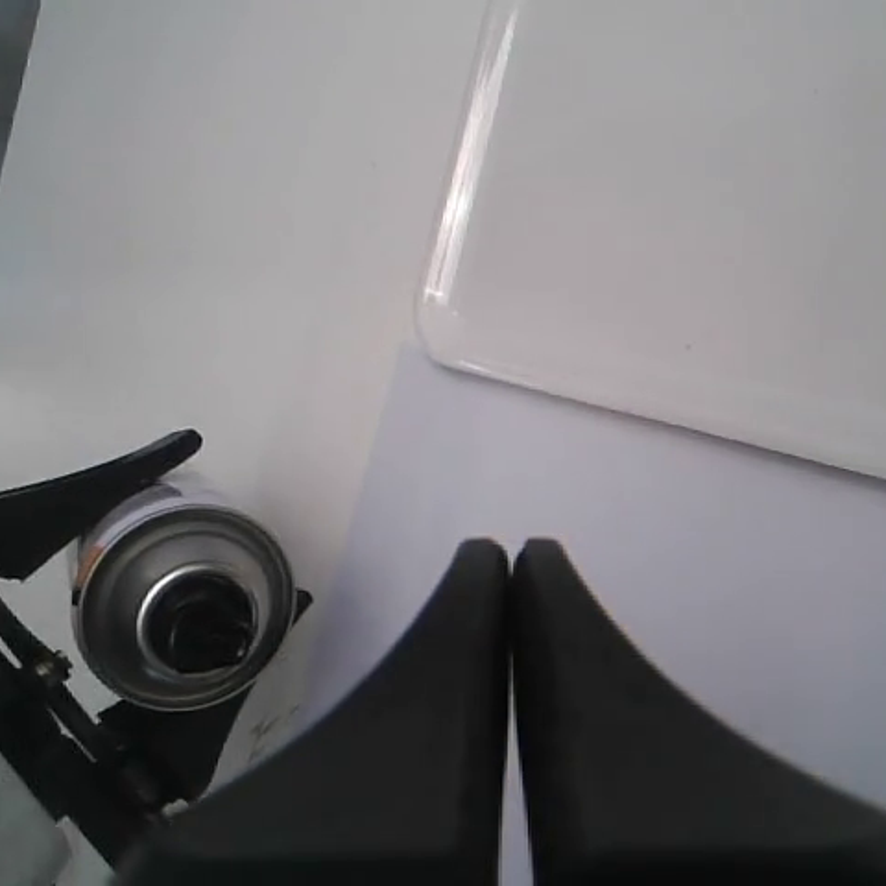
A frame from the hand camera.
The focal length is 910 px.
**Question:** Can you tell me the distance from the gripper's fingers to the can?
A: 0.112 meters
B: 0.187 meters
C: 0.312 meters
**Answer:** B

